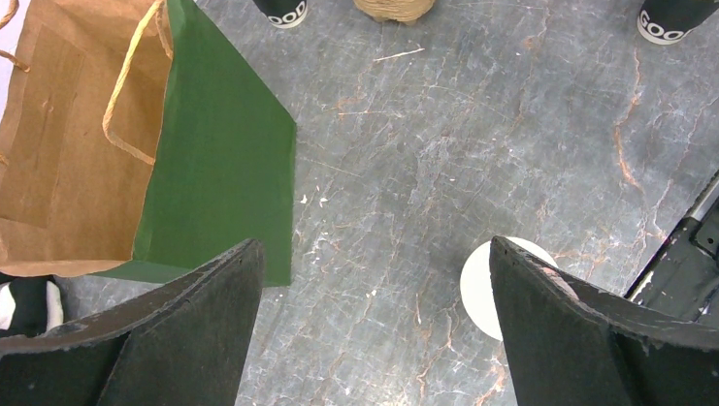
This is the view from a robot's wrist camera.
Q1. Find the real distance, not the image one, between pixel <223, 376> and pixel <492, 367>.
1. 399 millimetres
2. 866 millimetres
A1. 1.

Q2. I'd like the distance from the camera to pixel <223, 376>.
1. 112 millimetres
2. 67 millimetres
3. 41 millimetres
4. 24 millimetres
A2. 1.

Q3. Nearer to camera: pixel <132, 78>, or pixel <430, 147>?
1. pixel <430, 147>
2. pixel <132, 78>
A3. 2.

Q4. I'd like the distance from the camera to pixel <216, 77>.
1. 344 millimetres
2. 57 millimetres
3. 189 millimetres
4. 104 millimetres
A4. 1.

